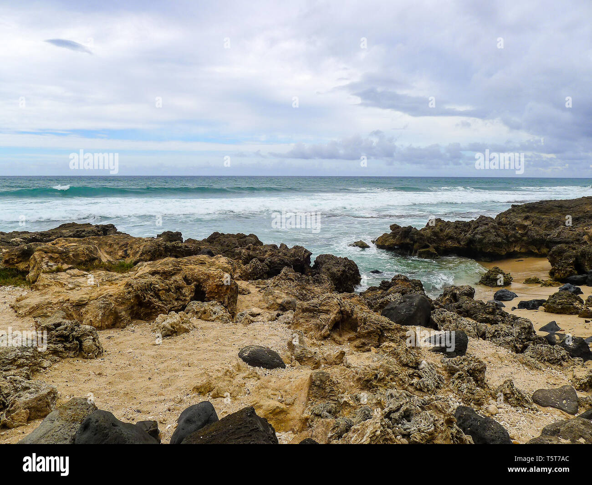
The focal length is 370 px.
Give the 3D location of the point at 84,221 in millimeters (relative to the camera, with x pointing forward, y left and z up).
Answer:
(27047, 15439, 1566)

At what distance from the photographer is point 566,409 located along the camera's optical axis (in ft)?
13.9

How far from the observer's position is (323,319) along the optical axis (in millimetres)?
6320

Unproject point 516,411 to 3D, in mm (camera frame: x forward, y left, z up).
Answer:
(4121, -2454, -1888)

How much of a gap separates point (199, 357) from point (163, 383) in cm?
79

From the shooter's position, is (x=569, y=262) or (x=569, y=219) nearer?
(x=569, y=262)

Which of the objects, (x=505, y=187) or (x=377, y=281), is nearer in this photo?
(x=377, y=281)

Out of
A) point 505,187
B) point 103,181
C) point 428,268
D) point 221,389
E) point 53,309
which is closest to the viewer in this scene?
point 221,389

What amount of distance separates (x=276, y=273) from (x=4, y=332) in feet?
23.9

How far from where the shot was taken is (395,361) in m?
4.75

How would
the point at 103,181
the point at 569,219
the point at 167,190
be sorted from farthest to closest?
the point at 103,181
the point at 167,190
the point at 569,219

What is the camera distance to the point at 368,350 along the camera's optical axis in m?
5.72

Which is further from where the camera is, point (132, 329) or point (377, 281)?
point (377, 281)

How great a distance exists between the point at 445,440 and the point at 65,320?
4.90m

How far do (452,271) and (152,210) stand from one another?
79.7 feet

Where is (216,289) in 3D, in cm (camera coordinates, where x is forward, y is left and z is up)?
(738, 158, -94)

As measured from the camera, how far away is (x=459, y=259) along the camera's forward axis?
1648 centimetres

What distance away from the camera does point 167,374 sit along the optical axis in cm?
457

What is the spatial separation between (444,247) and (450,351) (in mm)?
12647

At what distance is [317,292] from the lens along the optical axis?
9.34m

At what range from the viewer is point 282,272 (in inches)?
407

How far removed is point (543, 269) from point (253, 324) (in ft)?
42.1

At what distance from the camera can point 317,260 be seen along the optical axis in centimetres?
1302
